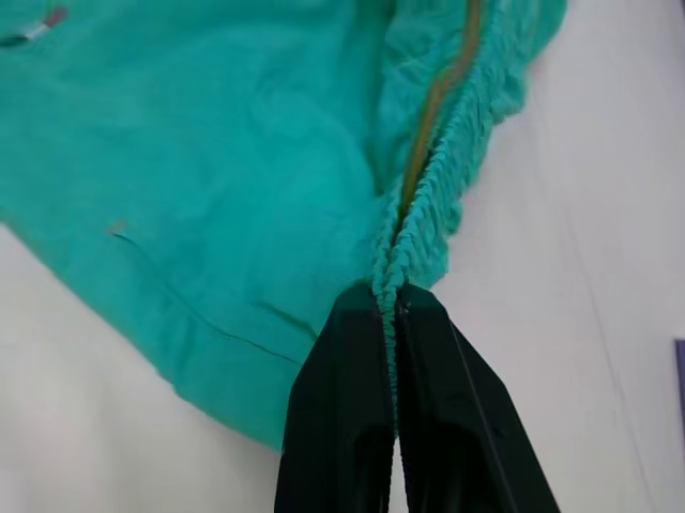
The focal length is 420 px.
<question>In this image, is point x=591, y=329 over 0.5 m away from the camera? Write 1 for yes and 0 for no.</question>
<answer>0</answer>
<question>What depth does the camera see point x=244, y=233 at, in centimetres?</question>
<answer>around 19.2 cm</answer>
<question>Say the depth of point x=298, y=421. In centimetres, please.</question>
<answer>around 6.2 cm</answer>
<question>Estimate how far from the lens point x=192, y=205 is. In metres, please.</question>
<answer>around 0.187 m</answer>
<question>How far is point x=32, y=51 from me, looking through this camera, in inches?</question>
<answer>around 6.9 in</answer>
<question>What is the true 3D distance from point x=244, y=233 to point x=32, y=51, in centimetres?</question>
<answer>around 11.5 cm</answer>
